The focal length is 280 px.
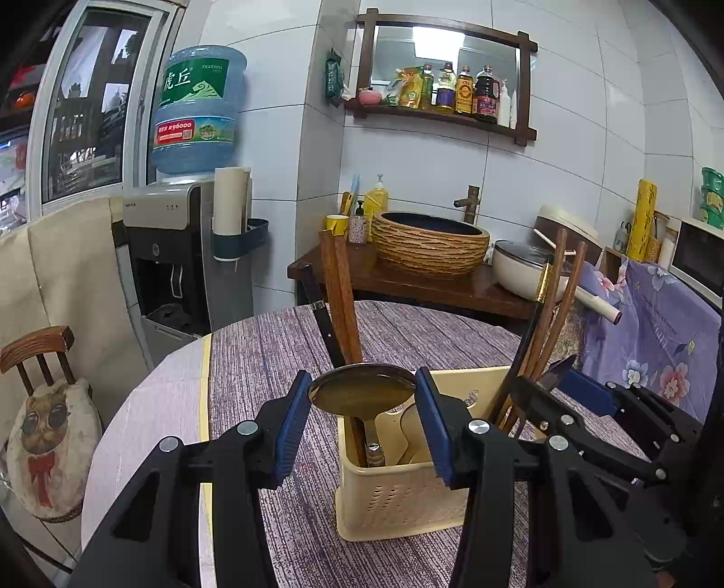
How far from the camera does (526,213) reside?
966 millimetres

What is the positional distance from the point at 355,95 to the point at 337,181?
0.38 metres

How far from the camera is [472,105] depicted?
0.77 metres

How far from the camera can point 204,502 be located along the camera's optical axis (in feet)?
0.59

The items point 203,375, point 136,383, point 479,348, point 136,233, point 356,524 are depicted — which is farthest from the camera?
point 136,383

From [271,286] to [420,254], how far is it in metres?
0.49

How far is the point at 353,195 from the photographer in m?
1.04

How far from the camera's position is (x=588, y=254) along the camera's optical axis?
74.4 cm

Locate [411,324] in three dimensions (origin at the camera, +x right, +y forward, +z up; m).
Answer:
(0.094, 0.529, -0.041)

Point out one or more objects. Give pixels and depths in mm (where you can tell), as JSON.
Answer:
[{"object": "woven basin", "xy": [430, 244], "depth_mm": 698}, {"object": "metal spoon", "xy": [362, 391], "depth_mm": 117}, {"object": "white pot", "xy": [525, 272], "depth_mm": 651}, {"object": "water dispenser", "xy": [181, 253]}, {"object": "purple cloth", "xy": [272, 362], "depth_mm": 388}, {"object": "cat cushion", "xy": [50, 434]}]

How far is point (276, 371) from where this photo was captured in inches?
14.64

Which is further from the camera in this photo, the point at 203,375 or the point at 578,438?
the point at 203,375

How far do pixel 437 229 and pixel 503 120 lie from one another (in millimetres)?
524

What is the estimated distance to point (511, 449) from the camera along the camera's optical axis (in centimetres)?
6.2

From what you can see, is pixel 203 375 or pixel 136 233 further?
pixel 136 233

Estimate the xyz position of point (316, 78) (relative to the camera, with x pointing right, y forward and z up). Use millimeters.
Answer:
(-139, 629, 682)

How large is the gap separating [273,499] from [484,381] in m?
0.22

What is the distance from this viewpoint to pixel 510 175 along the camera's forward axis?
92.2cm
